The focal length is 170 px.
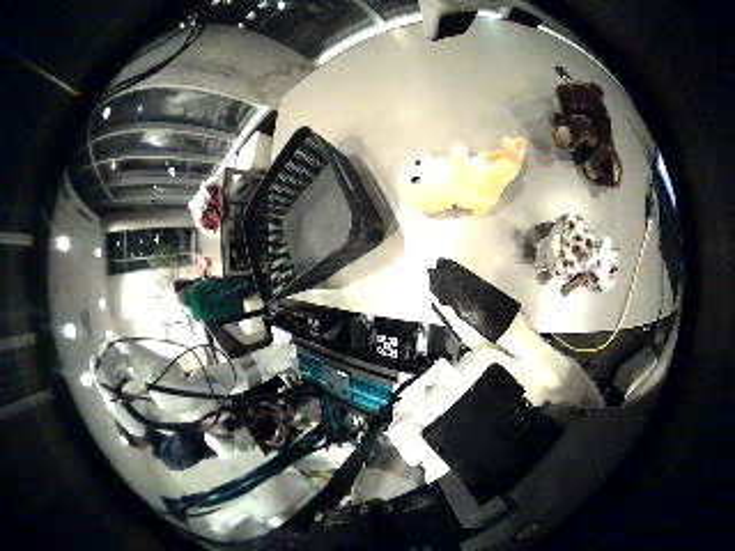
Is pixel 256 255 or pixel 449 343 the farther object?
pixel 449 343

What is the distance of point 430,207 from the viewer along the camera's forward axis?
0.256 m

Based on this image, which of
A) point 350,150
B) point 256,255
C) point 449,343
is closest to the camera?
point 350,150

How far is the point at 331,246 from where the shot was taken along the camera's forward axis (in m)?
0.443

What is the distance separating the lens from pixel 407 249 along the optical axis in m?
0.340

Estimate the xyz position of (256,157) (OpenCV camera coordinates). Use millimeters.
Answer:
(-1181, -1239, 1444)

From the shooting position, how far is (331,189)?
1.393 feet

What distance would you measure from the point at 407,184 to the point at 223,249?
1.526 meters

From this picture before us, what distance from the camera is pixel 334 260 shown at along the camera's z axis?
0.303 m

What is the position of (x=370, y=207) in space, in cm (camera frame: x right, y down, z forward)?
(1.1, -12.9, 33.6)

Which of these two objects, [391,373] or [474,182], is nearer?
[474,182]

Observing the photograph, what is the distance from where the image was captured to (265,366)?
1.384 feet

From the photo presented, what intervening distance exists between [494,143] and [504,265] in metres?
0.225

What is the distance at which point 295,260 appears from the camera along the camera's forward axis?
1.758ft

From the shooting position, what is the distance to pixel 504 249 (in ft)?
0.794

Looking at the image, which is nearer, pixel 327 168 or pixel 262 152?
pixel 327 168

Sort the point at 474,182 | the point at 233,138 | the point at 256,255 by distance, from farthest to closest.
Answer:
the point at 233,138 > the point at 256,255 > the point at 474,182

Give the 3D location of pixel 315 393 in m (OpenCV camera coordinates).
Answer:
(-0.151, 0.372, 0.446)

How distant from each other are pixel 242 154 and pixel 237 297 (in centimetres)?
177.4

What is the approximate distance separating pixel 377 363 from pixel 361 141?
0.526m

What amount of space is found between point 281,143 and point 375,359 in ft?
2.688

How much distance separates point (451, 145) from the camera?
26.2cm

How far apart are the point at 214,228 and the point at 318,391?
1586mm
